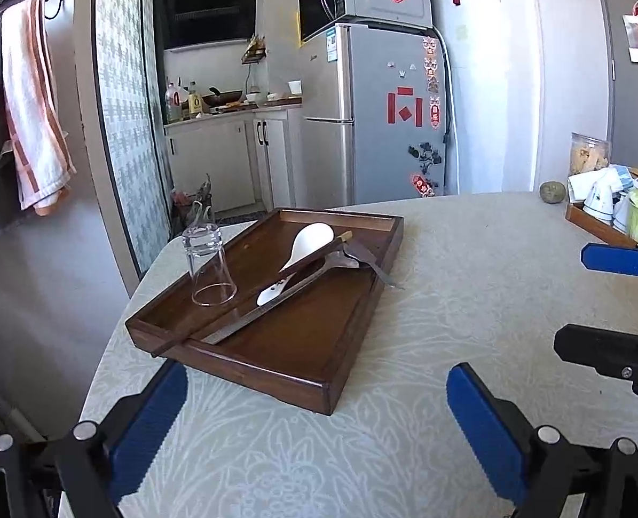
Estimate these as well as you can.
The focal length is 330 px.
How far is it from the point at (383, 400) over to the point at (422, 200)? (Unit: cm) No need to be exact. 43 cm
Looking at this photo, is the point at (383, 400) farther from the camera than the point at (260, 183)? no
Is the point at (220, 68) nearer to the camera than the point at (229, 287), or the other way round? the point at (229, 287)
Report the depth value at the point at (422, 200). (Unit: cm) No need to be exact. 55 cm
